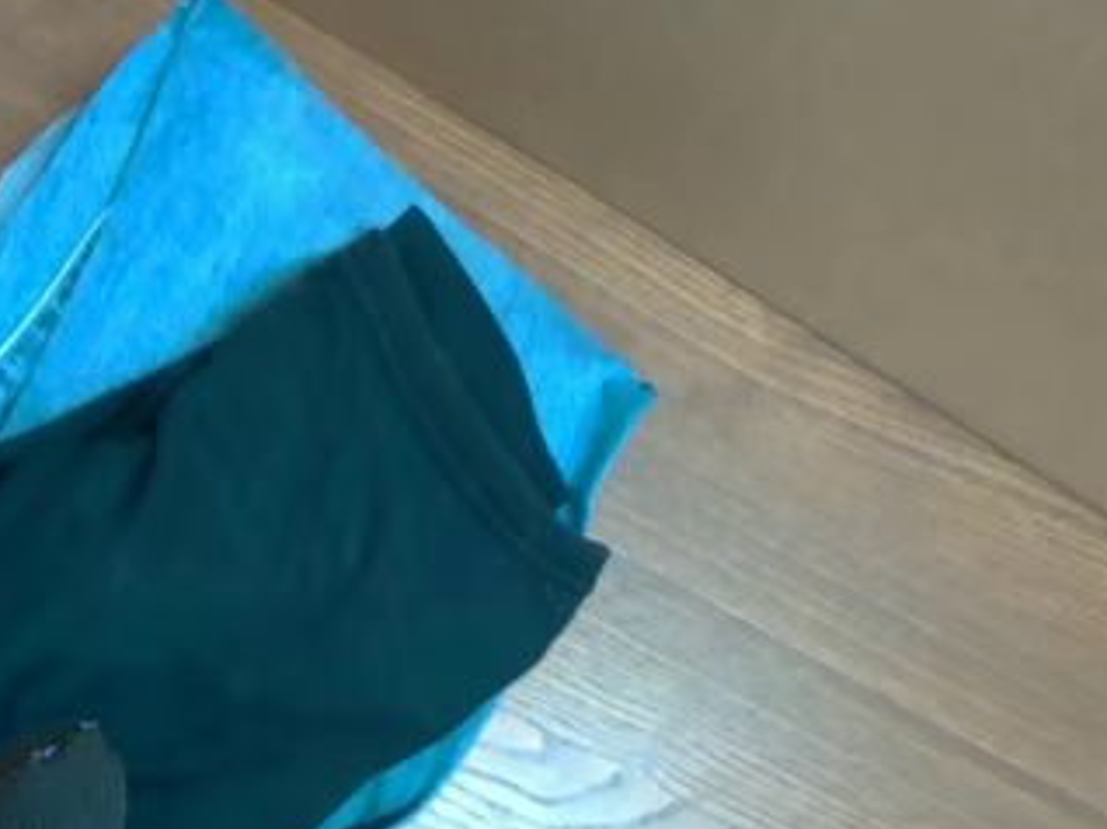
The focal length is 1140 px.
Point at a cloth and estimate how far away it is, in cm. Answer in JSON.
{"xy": [252, 569], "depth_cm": 33.1}
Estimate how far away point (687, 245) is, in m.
0.59
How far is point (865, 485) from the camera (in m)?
0.60
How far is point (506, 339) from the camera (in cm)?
42.3
